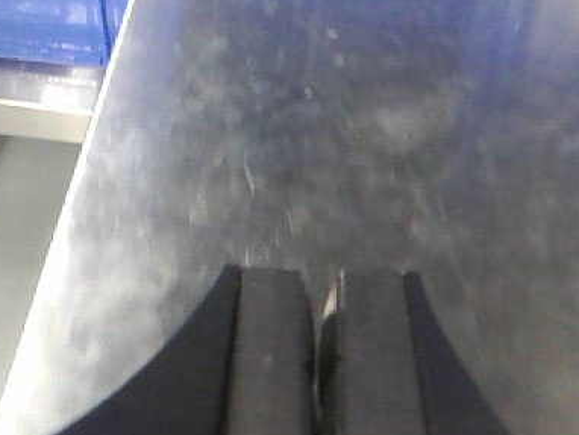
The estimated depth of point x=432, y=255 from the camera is 11 inches.
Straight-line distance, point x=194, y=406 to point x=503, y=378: 8 inches.
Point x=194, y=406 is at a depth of 3 inches.
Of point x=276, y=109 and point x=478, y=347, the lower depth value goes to point x=478, y=347.
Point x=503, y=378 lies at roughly 10 inches from the camera.
